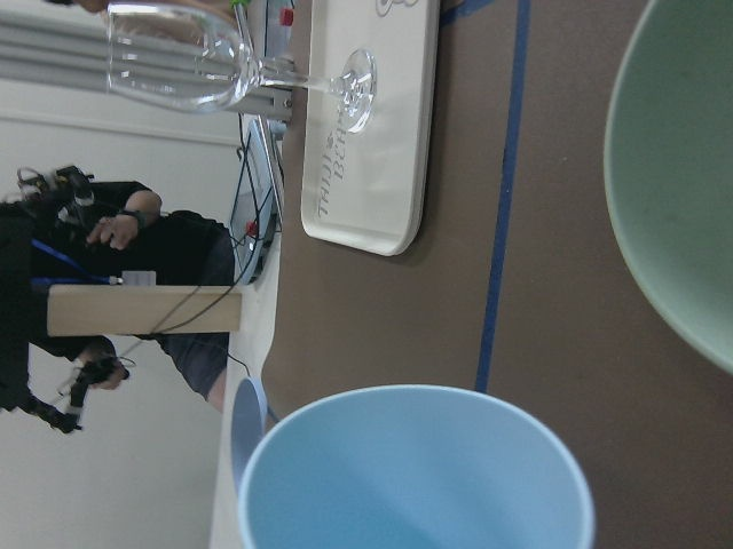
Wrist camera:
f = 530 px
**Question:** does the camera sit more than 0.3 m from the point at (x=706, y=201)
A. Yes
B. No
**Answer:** B. No

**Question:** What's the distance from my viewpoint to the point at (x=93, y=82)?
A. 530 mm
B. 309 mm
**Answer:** A. 530 mm

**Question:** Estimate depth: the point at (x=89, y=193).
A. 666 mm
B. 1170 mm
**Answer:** B. 1170 mm

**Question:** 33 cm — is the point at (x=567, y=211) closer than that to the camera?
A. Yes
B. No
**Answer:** A. Yes

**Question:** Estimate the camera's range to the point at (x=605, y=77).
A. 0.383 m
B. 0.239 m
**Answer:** B. 0.239 m

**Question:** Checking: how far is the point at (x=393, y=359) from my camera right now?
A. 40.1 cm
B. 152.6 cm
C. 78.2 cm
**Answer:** A. 40.1 cm

